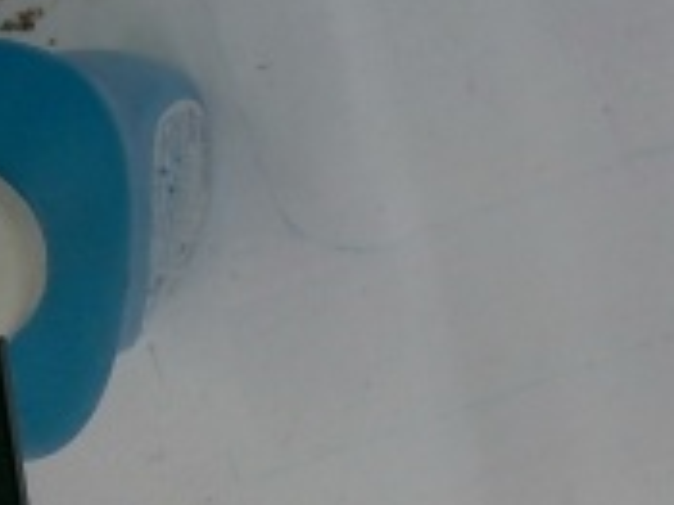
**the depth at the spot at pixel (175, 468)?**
I'd estimate 330 millimeters.

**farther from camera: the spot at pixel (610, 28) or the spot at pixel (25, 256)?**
The spot at pixel (610, 28) is deeper.

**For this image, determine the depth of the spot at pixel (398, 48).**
Somewhere near 305 millimeters.

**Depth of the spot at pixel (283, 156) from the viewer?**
I'd say 309 millimeters.

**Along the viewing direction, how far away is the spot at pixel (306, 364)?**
Somewhere near 325 millimeters.

